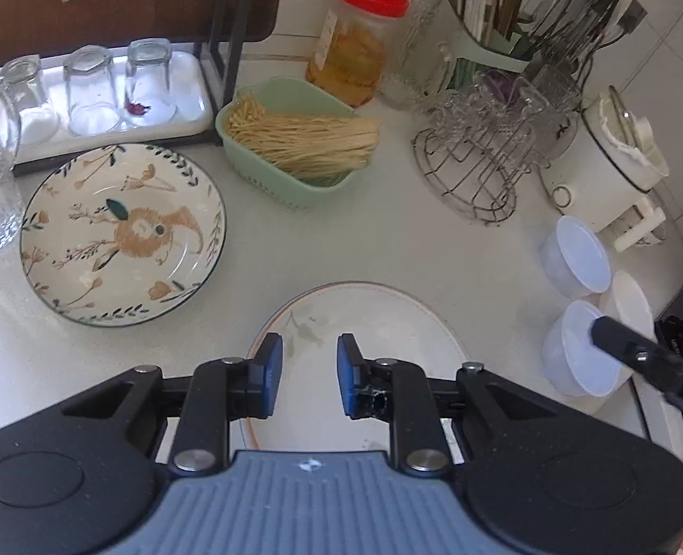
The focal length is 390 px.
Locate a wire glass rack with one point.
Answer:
[476, 169]

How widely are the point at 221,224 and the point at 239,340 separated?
9.7 centimetres

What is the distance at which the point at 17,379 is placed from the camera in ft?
0.731

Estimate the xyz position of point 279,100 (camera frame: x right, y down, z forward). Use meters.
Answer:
(-0.064, -0.189, 0.390)

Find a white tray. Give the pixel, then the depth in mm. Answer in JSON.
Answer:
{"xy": [192, 116], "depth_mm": 370}

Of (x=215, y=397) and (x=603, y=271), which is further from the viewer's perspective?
(x=603, y=271)

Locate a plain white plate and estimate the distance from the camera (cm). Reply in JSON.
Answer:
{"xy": [381, 321], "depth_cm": 33.4}

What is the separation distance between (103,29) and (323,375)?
1.284ft

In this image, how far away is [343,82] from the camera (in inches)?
18.33

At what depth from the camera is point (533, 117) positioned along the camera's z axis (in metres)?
0.461

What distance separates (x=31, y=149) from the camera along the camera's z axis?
29.1 cm

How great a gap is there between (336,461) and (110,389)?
0.184 ft

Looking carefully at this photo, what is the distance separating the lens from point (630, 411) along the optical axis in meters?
0.526

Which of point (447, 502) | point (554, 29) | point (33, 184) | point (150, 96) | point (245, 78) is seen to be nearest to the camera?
point (447, 502)

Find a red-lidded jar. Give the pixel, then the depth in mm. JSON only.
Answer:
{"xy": [358, 42], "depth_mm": 419}

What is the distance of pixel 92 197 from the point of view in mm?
308

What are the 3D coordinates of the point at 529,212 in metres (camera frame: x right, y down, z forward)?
(0.280, -0.092, 0.534)

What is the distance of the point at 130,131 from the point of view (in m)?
0.334

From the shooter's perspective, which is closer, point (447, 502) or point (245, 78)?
point (447, 502)

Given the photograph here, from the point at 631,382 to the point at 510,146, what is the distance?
18.19 inches

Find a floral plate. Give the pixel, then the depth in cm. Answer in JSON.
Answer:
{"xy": [123, 232], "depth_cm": 30.6}

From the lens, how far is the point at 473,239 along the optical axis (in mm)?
458
